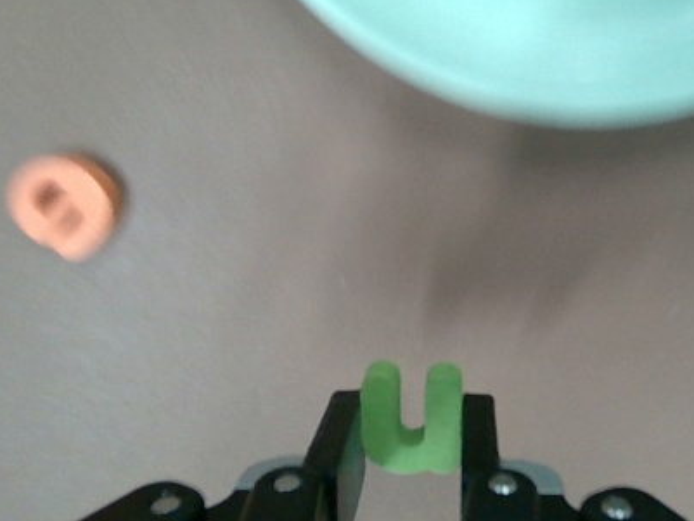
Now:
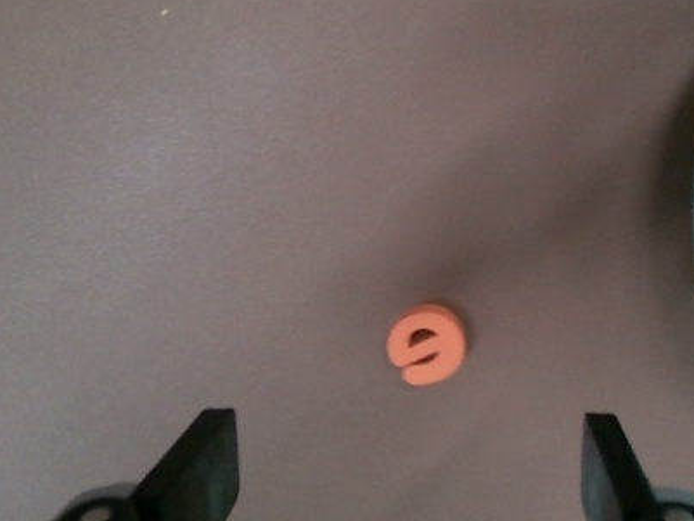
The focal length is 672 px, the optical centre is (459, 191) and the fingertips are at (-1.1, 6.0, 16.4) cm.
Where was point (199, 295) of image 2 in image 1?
out of view
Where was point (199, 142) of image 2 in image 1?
out of view
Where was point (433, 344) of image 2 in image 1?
[67, 204]
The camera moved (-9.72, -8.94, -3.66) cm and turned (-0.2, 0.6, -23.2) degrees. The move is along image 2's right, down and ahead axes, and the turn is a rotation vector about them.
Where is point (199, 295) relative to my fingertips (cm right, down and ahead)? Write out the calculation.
Same point in image 1: out of view, so can't triangulate
Depth ≈ 22.7 cm
Right of the camera = (x - centre x) * depth / focal length = (199 - 459) * 22.7 / 672 = -8.8 cm
Down from the camera = (y - centre y) * depth / focal length = (295 - 191) * 22.7 / 672 = 3.5 cm
Offset = (right, down, depth) - fingertips = (-8.8, 3.5, 22.7) - (-1.1, 6.0, 16.4) = (-7.7, -2.5, 6.3) cm
Would closing now pinch that exact spot? no
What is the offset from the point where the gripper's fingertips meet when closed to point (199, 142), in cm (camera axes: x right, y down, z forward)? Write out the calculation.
Same point in image 1: out of view, so can't triangulate
Depth ≈ 21.6 cm
Right of the camera = (x - centre x) * depth / focal length = (199 - 459) * 21.6 / 672 = -8.4 cm
Down from the camera = (y - centre y) * depth / focal length = (142 - 191) * 21.6 / 672 = -1.6 cm
Offset = (right, down, depth) - fingertips = (-8.4, -1.6, 21.6) - (-1.1, 6.0, 16.4) = (-7.3, -7.6, 5.2) cm
Would closing now pinch that exact spot? no
